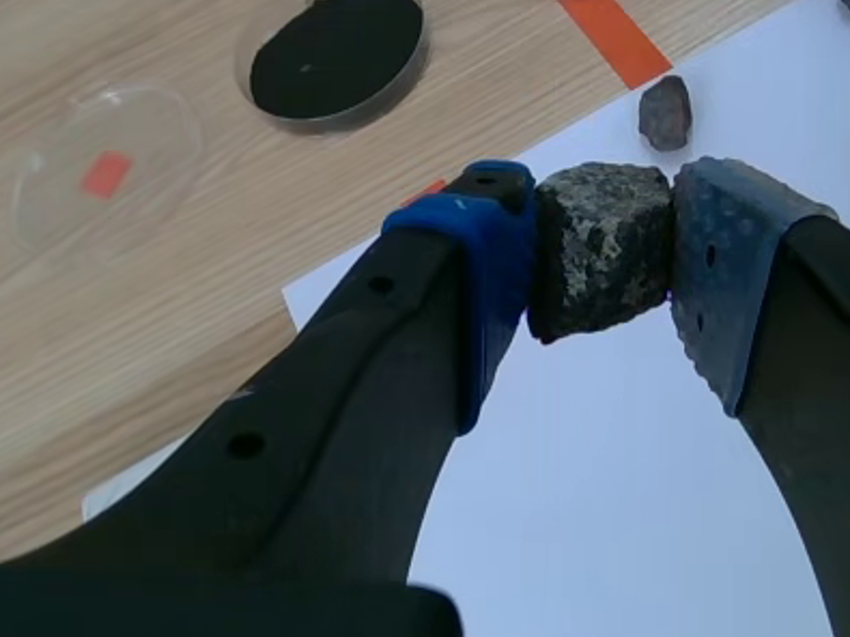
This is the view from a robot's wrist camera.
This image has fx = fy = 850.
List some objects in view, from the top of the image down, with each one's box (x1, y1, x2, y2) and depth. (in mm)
clear petri dish: [13, 84, 202, 258]; 379 mm
orange tape strip: [80, 151, 133, 200]; 375 mm

